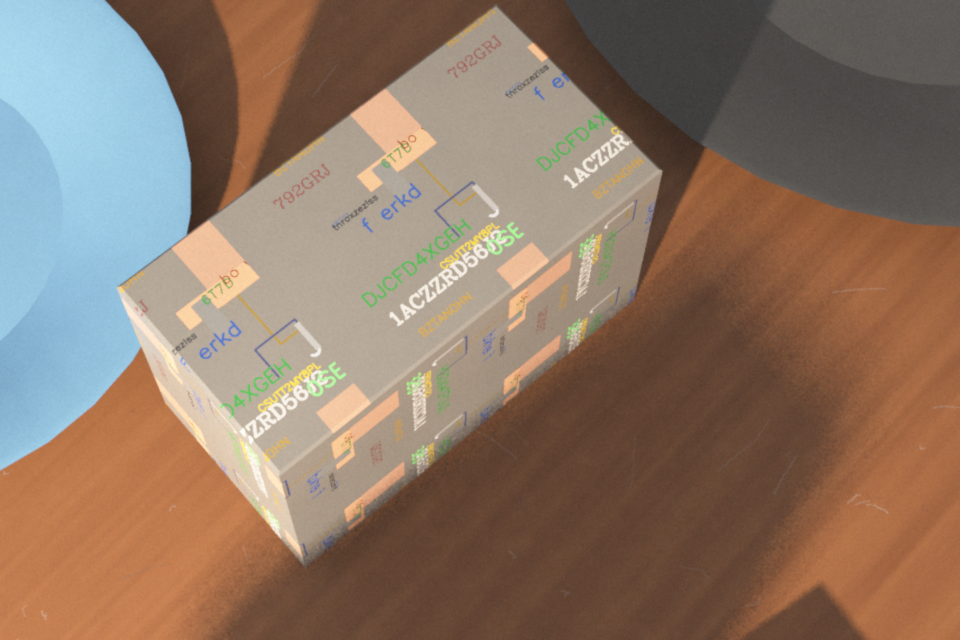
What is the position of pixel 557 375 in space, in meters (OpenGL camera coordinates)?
(0.022, -0.016, -0.538)

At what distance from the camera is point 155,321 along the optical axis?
0.452 meters

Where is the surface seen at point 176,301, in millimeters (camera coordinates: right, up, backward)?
(-72, 4, -454)

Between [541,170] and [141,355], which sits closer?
[541,170]

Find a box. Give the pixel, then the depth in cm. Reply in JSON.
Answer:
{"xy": [396, 281], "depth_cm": 45.7}

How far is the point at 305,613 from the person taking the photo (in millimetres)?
512

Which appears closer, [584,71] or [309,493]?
[309,493]

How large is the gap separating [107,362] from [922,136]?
24.0cm

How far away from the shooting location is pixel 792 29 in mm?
576

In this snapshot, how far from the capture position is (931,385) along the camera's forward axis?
1.765 ft

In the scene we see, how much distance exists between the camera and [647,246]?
1.814ft

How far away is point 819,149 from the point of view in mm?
548

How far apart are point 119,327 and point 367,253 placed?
98 mm

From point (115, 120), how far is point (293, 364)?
13.8 centimetres

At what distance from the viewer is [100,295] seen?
53.2 cm

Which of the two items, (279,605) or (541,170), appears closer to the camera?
(541,170)

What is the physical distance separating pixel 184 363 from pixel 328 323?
35mm

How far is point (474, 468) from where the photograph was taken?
0.528 meters
